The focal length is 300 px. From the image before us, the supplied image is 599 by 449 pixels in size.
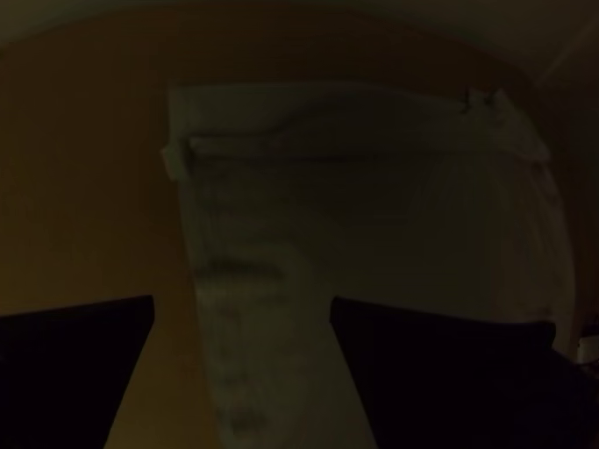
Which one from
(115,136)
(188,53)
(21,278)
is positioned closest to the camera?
(21,278)

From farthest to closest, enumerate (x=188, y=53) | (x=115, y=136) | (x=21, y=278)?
(x=188, y=53) → (x=115, y=136) → (x=21, y=278)

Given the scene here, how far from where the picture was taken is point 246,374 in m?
0.20

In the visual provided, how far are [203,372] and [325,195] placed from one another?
0.590ft

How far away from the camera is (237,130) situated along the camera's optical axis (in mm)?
263

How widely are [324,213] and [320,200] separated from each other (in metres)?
0.01

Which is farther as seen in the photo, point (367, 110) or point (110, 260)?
point (367, 110)

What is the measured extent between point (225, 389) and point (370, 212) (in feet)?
0.64

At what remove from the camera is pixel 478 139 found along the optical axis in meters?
0.38

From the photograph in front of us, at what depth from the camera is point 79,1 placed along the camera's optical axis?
25.5cm

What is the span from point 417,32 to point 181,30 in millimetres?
433

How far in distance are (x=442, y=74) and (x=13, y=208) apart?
2.007 feet

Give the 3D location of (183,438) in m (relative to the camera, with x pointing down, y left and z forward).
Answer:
(0.162, 0.078, 0.173)

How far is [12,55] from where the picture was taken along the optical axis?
0.750 feet

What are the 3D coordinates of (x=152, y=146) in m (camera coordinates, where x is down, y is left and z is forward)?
(-0.072, 0.130, 0.243)

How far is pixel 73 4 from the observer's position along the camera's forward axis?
254 mm

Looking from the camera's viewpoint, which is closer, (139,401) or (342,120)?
(139,401)

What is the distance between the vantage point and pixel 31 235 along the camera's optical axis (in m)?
0.18

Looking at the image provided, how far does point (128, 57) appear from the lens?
272mm

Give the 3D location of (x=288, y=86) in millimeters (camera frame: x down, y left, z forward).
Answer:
(-146, 8, 299)

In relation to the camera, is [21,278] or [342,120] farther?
[342,120]

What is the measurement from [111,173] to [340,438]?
301 millimetres

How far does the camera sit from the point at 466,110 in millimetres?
387
